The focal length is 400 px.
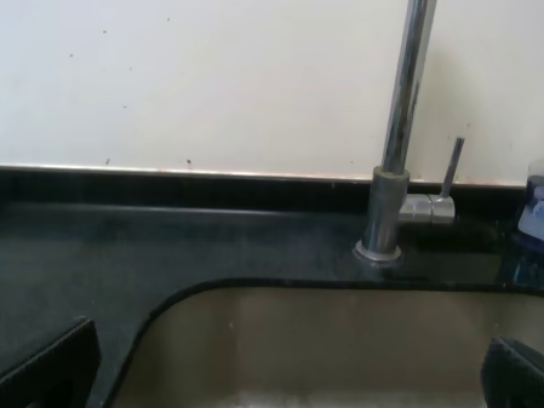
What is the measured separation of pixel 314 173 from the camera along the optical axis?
0.437 m

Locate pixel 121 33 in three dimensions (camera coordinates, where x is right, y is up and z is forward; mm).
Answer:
(-146, 166, 394)

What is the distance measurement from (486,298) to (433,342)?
7.0 centimetres

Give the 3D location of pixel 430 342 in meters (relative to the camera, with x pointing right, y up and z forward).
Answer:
(0.117, -0.102, 0.284)

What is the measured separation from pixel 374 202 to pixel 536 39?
8.88 inches

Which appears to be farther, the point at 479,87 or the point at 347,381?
the point at 479,87

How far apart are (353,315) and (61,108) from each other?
0.364m

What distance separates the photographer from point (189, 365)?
272mm

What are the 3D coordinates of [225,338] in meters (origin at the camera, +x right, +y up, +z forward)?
(-0.033, -0.099, 0.291)

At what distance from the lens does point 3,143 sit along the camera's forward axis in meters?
0.450

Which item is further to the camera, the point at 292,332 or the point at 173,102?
the point at 173,102

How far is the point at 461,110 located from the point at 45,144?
44.4 cm

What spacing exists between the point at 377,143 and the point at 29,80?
1.204 ft

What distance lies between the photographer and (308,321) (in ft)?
0.999

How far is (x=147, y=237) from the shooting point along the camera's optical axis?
403 millimetres

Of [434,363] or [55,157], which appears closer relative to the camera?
[434,363]

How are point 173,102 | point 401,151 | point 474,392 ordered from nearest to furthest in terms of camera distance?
1. point 474,392
2. point 401,151
3. point 173,102

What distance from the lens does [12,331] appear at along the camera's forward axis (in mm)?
298

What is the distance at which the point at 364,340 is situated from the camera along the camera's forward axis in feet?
0.940

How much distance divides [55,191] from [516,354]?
0.476 m

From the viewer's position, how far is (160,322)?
29.0 cm

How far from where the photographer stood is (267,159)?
1.426ft

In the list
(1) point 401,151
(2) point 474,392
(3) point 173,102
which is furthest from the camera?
(3) point 173,102
